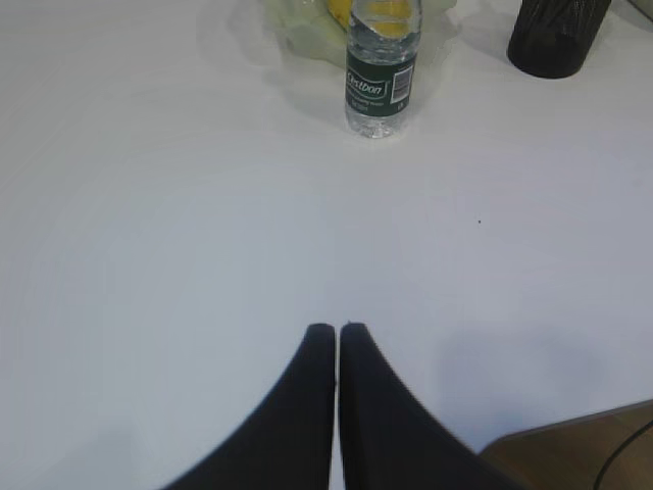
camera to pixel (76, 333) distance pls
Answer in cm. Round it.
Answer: The depth is 36 cm.
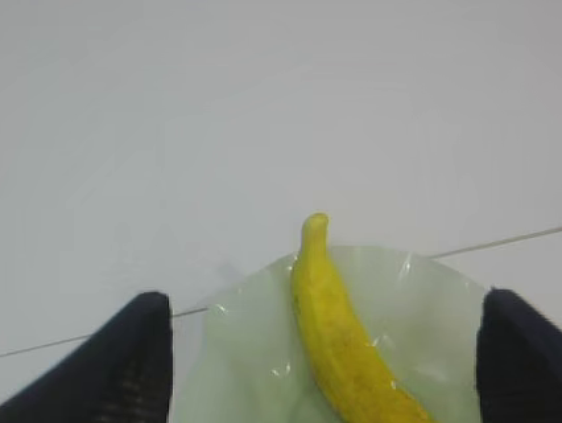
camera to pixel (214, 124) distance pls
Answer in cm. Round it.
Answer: The depth is 64 cm.
